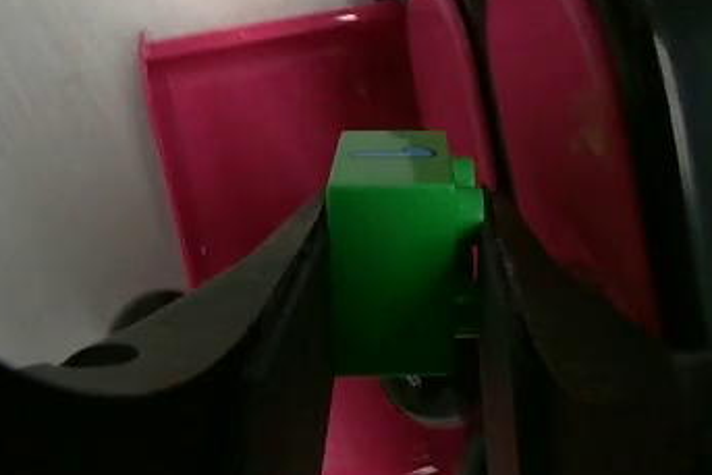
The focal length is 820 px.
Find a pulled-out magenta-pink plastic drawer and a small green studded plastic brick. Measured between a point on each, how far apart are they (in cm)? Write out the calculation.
Pulled-out magenta-pink plastic drawer: pixel (243, 152), depth ≈ 26.0 cm
Small green studded plastic brick: pixel (391, 276), depth ≈ 12.1 cm
Gap in the image plane ≈ 5.8 cm
Depth gap = 26.0 - 12.1 = 13.9 cm
Distance = √(gap in the image plane² + depth gap²) = √(5.8² + 13.9²) = 15.1 cm
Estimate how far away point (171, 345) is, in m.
0.078
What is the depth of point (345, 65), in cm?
26.6
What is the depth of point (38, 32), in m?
0.248
